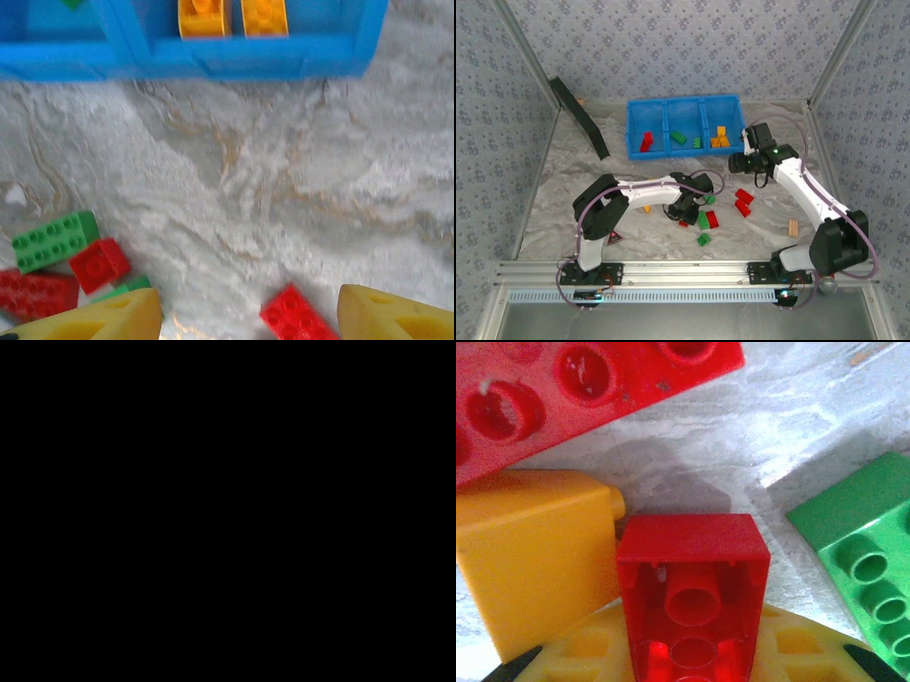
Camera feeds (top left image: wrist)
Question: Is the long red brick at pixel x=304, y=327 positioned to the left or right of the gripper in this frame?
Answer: Right

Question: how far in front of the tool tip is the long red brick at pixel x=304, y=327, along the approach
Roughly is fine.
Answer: About 8 cm

